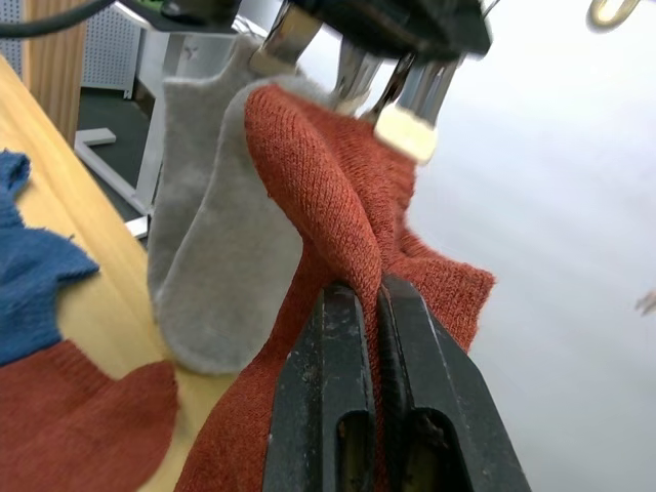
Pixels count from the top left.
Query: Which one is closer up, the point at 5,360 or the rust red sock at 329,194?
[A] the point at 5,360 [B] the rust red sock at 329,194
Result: B
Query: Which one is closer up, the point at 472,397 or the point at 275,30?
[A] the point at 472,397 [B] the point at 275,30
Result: A
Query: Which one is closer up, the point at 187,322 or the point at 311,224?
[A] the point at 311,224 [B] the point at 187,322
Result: A
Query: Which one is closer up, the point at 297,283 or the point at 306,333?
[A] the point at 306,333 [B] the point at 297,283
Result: A
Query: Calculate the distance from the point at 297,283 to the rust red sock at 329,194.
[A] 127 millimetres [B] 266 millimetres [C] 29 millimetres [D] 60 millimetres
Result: C
